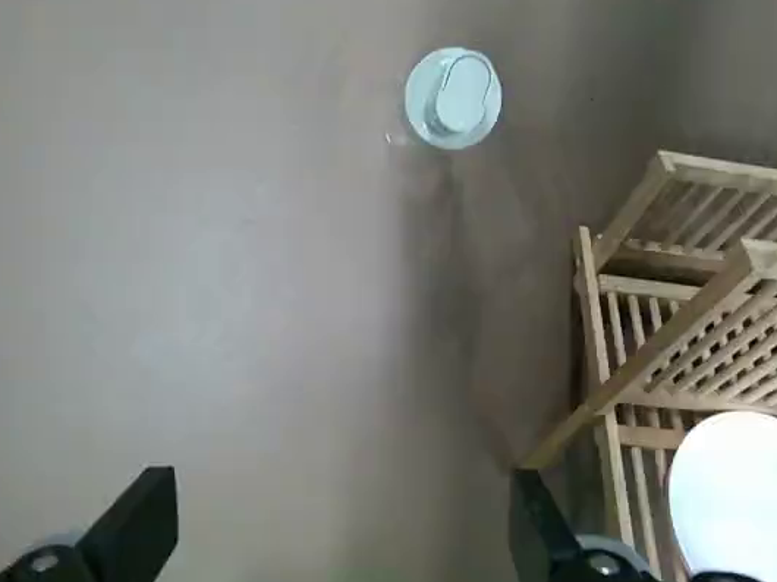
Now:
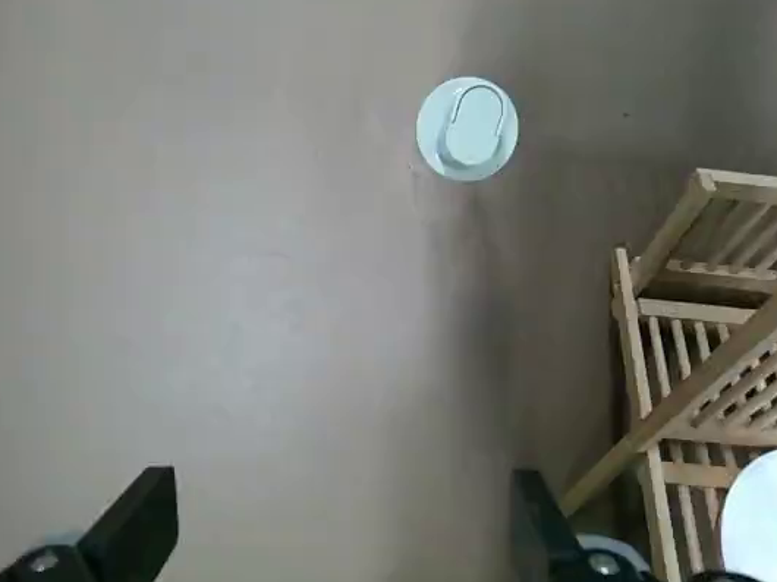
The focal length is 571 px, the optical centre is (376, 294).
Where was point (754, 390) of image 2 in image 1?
[700, 359]
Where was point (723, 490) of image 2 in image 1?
[671, 451]
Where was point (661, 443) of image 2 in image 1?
[617, 407]
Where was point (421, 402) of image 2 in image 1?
[389, 370]
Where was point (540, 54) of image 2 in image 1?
[515, 34]
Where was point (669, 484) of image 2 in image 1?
[623, 445]
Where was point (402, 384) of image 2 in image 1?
[371, 353]
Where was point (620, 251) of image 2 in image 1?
[583, 229]
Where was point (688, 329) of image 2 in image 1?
[643, 303]
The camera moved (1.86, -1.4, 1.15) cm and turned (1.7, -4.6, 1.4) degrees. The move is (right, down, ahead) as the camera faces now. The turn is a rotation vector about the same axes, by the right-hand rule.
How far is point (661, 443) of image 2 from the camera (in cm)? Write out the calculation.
Match in image 1: (617, 407)
Lens distortion: small
With the camera's turn undone = (617, 407) rotated by (-1.7, 4.6, -1.4) degrees = (678, 423)
Parallax in y = 423 − 443 = -20 px
Pixels from centre = 423 − 294 = 129 px
Depth = (focal length × move down − pixels from centre × move ahead) ÷ parallax = (571 × (-1.4) − 129 × 1.15) ÷ (-20) = (-799.4 − 148.35) ÷ (-20) = -947.75 ÷ (-20) = 47.4 cm
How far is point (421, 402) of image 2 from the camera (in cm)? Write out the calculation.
Match in image 1: (389, 370)
Lens distortion: small
With the camera's turn undone = (389, 370) rotated by (-1.7, 4.6, -1.4) degrees = (437, 387)
Parallax in x = 437 − 421 = 16 px
Pixels from centre = 437 − 376 = 61 px
Depth = (focal length × move right − pixels from centre × move ahead) ÷ parallax = (571 × 1.86 − 61 × 1.15) ÷ 16 = (1062.06 − 70.15) ÷ 16 = 991.91 ÷ 16 = 62.0 cm
